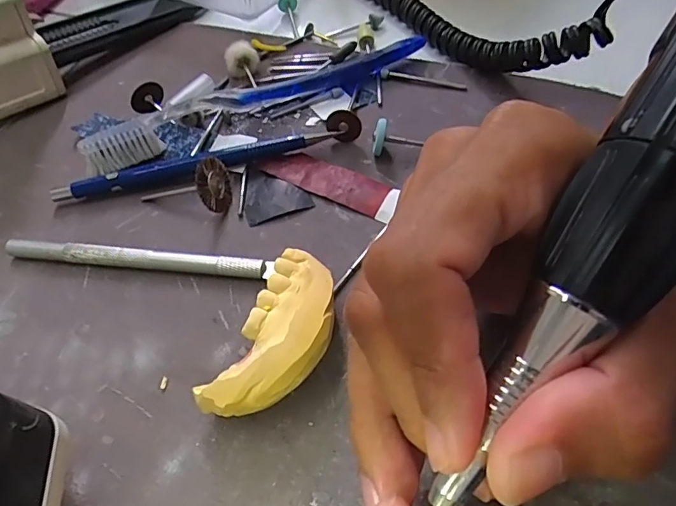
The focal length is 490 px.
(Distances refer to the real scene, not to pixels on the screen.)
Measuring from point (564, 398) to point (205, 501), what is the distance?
0.120 meters

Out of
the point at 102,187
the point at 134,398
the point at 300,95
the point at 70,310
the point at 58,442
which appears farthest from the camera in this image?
the point at 300,95

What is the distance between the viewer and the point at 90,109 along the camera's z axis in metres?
0.279

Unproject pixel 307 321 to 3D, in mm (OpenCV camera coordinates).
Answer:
(-10, 23, 166)

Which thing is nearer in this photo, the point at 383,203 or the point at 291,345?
the point at 291,345

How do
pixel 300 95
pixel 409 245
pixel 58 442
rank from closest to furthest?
pixel 409 245, pixel 58 442, pixel 300 95

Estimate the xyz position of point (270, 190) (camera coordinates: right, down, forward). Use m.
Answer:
(-0.032, -0.030, 0.233)

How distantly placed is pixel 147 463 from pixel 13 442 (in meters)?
0.048

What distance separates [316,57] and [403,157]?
0.095 meters

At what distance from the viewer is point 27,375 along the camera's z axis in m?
0.188

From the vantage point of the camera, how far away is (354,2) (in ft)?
1.095

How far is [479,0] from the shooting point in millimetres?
352

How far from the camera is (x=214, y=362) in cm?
18.6

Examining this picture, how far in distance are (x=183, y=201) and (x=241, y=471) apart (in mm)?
127

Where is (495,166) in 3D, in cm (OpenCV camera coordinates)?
(3.3, -1.8, 10.3)

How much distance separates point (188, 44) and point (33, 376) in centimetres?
21.4

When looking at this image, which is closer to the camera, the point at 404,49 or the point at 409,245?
the point at 409,245

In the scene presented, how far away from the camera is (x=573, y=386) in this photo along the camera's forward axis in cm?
9.4

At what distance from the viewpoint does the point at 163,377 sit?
183mm

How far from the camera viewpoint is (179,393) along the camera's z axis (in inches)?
7.08

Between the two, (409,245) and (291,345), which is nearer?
(409,245)

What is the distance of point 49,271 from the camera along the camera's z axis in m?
0.215

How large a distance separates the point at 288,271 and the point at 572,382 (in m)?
0.107
